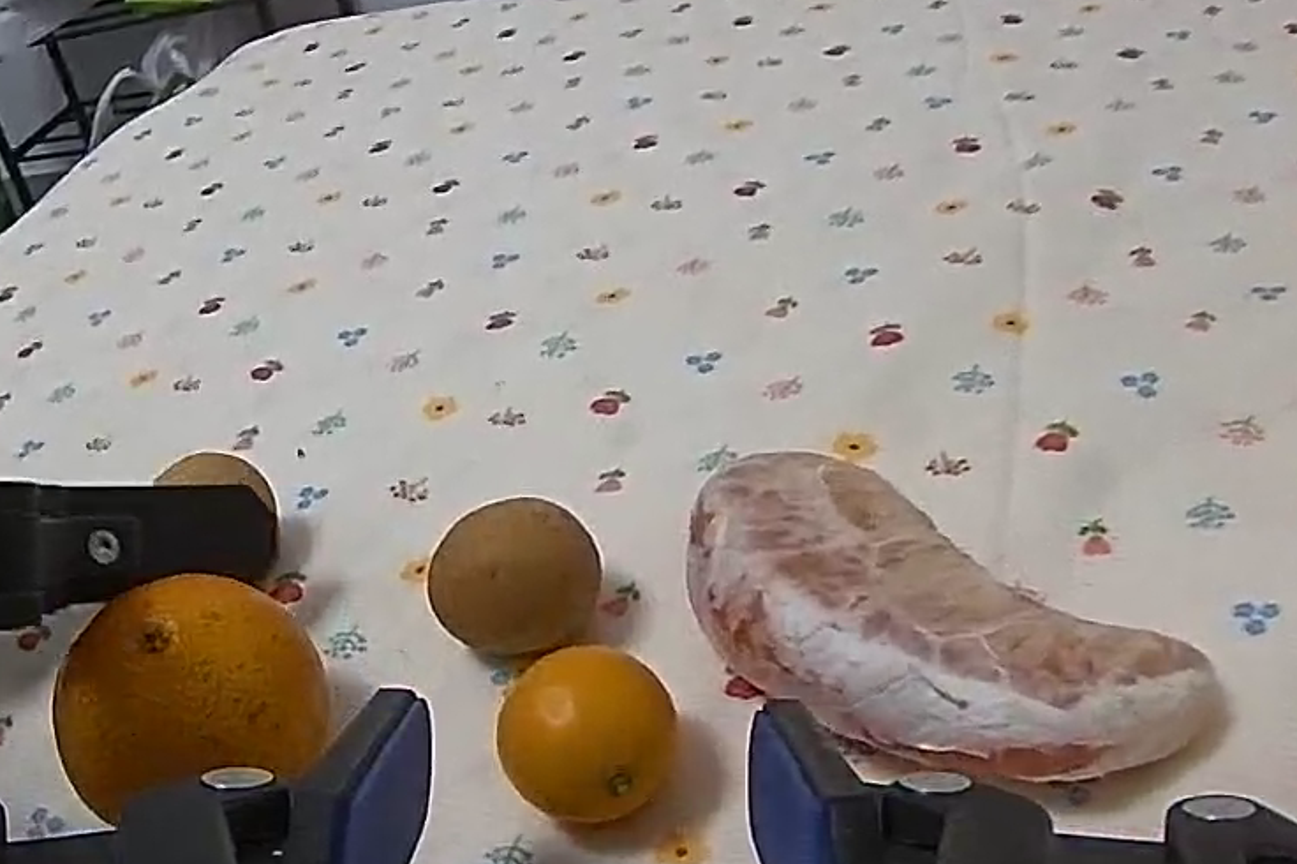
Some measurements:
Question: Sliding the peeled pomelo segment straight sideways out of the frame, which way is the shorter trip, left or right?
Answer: right

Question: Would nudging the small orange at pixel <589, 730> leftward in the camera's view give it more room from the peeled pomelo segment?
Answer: yes

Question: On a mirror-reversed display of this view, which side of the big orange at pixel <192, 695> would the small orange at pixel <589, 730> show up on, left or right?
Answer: left

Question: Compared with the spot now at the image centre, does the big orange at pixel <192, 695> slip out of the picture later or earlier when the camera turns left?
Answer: later

